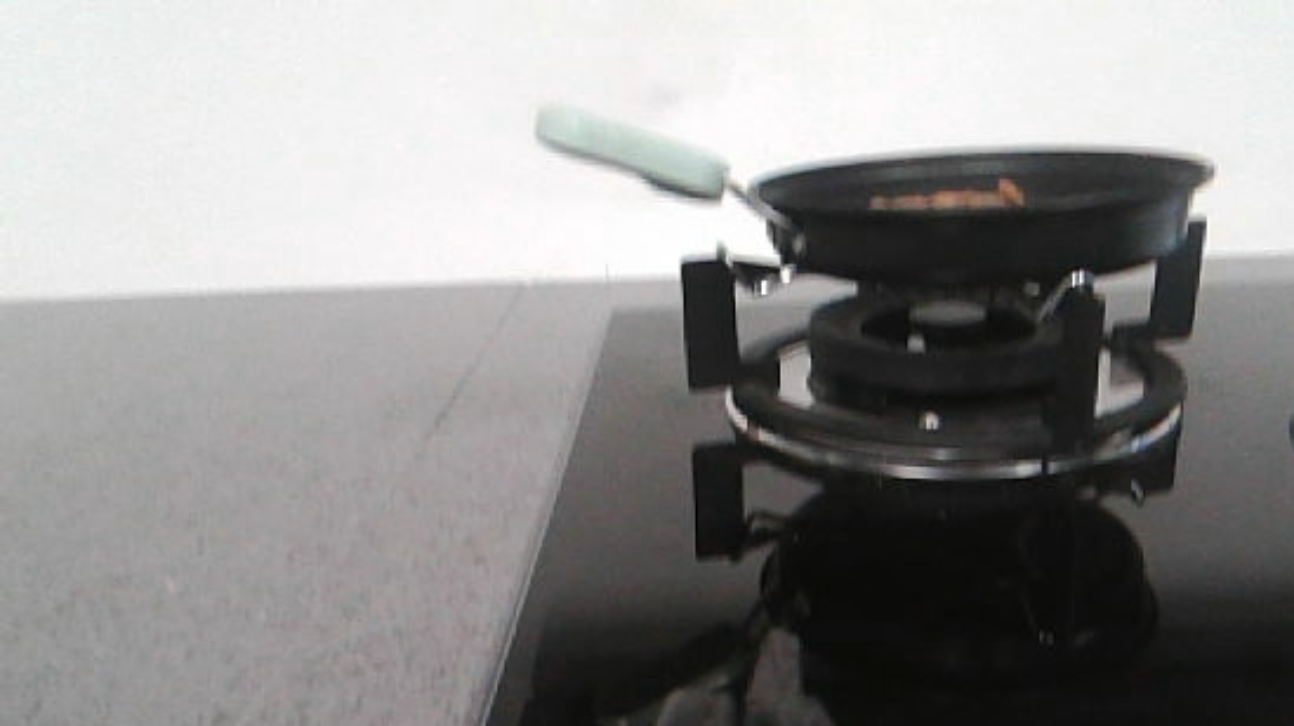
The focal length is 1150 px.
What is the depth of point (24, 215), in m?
0.693
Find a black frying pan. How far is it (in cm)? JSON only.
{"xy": [1101, 210], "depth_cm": 35.5}
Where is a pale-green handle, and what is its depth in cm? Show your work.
Pixel: (668, 163)
Edge pixels: (539, 116), (725, 184)
Size in pixels = √((725 − 539)² + (184 − 116)²) = 198 px
True size ≈ 6.3 cm
Distance from the camera = focal length × true size ÷ size in pixels = 1150 × 6.3 ÷ 198 = 36.6 cm
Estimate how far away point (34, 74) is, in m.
0.661
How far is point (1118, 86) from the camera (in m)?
0.684
